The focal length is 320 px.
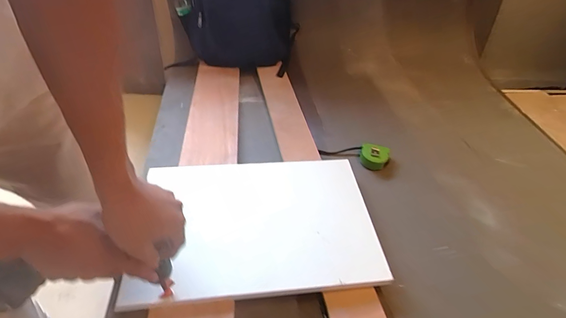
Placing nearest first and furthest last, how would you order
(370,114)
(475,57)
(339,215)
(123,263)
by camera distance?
(123,263)
(339,215)
(370,114)
(475,57)

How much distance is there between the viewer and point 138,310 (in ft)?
1.834

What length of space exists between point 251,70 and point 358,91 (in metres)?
0.438

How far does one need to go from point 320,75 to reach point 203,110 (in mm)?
578

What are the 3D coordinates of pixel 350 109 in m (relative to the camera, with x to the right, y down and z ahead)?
(0.276, -0.202, 1.287)

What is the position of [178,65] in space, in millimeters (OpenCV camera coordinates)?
(-406, -363, 1231)

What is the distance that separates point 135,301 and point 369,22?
1.348 m

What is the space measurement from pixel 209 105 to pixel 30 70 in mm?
648

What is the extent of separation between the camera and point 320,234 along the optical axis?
26.39 inches

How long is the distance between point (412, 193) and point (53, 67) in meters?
0.970

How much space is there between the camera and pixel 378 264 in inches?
24.13

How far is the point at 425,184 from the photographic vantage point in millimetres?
1007

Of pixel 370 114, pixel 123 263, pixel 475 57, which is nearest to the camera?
pixel 123 263

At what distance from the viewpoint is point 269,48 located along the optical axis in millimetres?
1209

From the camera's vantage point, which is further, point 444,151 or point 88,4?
point 444,151

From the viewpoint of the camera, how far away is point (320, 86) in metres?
1.354

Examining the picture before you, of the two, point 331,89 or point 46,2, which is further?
point 331,89

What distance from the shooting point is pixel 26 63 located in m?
0.360

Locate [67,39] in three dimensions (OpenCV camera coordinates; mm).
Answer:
(-197, -109, 289)

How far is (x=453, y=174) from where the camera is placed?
981 mm

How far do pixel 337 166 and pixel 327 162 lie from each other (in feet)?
0.100

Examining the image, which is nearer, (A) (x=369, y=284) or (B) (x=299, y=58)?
(A) (x=369, y=284)

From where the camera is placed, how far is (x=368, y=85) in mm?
1258
